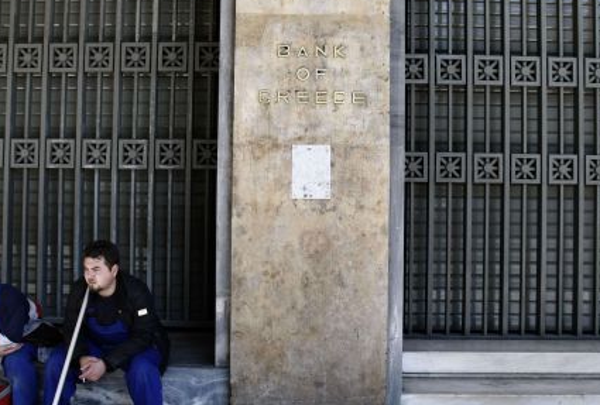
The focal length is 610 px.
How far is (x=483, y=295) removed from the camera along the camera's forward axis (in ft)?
19.4

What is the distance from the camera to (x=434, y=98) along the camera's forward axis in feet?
19.0

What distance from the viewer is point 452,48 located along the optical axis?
5.84 metres

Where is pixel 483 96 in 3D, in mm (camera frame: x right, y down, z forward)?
(1747, -1013, 5849)

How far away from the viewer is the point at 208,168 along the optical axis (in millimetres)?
5864

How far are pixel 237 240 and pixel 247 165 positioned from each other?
595mm

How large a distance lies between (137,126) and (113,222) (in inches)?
37.9

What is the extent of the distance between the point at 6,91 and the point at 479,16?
15.3 feet

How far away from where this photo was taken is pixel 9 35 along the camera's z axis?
591cm

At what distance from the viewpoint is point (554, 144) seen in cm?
595

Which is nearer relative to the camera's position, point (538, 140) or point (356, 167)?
point (356, 167)

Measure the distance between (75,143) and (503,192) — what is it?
4111mm

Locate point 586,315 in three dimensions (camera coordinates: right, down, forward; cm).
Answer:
(272, 107, 597)

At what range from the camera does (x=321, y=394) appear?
192 inches

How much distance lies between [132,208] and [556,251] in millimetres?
4090

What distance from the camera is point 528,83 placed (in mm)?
5797

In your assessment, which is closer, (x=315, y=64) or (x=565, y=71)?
(x=315, y=64)

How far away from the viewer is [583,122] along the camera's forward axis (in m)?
5.90

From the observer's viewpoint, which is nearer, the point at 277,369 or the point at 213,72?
the point at 277,369

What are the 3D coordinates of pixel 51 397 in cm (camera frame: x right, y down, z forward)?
(-179, 140, 443)

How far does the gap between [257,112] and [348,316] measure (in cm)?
175
